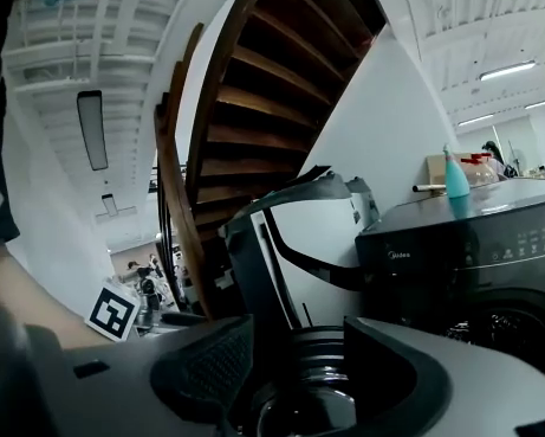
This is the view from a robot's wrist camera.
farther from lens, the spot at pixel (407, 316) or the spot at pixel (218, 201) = spot at pixel (218, 201)
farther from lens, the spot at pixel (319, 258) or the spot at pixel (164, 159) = spot at pixel (164, 159)
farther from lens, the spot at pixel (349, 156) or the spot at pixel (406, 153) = spot at pixel (349, 156)
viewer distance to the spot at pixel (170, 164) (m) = 1.44
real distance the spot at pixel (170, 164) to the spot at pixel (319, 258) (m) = 1.46
